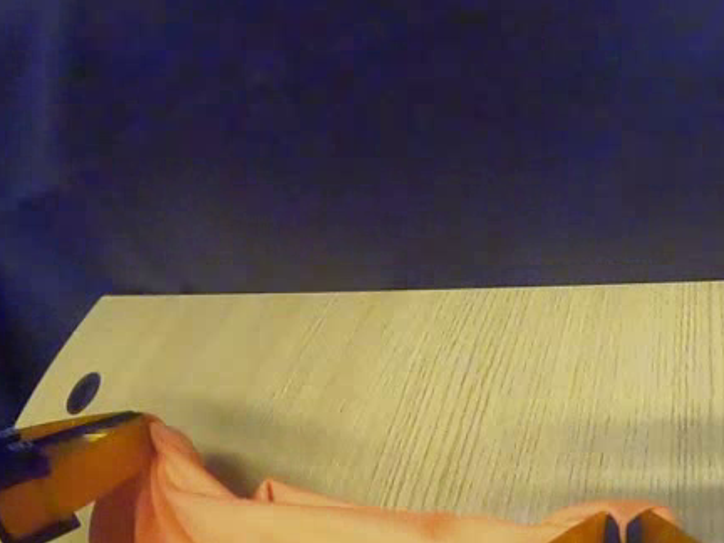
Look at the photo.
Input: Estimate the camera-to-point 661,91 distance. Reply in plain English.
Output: The distance between the lens and point 661,91 is 212 mm.
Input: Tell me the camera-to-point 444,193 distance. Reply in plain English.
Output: Point 444,193 lies at roughly 313 mm from the camera.
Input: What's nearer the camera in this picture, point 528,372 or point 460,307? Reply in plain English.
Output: Between point 528,372 and point 460,307, the one more in the foreground is point 528,372.
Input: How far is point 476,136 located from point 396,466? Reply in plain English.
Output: A string stretched from point 476,136 to point 396,466 would measure 201 mm.
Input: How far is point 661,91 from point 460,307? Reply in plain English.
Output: Point 460,307 lies at a distance from point 661,91 of about 200 mm.
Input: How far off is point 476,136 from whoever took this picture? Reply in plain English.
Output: Seen from the camera, point 476,136 lies at a depth of 277 mm.
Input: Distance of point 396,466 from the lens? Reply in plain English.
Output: The depth of point 396,466 is 266 mm.
